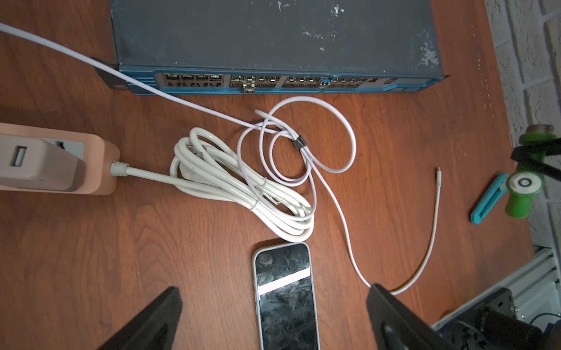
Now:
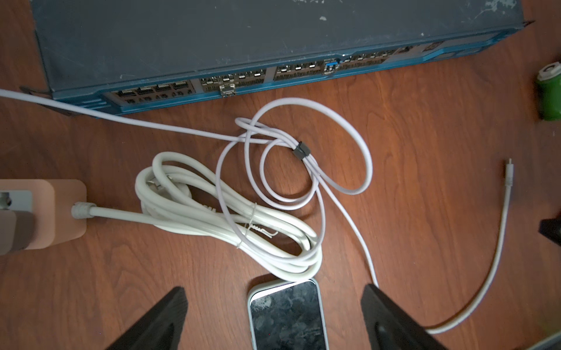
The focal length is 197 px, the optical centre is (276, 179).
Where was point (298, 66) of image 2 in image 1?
[301, 79]
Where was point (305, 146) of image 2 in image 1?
[303, 139]
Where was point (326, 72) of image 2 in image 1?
[321, 86]
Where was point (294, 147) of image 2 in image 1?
[295, 138]
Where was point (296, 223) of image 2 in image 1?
[295, 196]
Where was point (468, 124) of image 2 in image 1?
[413, 139]
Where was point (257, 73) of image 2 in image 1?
[272, 79]
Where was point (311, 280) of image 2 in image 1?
[304, 243]
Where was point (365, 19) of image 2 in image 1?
[349, 55]
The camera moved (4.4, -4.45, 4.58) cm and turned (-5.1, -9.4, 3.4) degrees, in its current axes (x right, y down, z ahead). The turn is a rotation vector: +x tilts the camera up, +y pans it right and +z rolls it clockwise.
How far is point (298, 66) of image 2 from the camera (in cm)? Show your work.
In image 1: (301, 79)
Lens distortion: small, but non-square pixels can throw off triangulation
Estimated depth ≈ 18.3 cm
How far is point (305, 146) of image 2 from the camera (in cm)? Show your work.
In image 1: (303, 139)
Lens distortion: small
Without the rotation = (303, 139) rotated by (5.1, 9.4, -3.4) degrees = (335, 116)
Parallax in x = 335 - 305 = 30 px
Pixels from centre = 335 - 276 = 59 px
Depth = (focal length · move right - pixels from centre · move ahead) / parallax = (197 · 4.4 - 59 · 4.58) / 30 = (866.8 - 270.22) / 30 = 596.58 / 30 = 19.9 cm
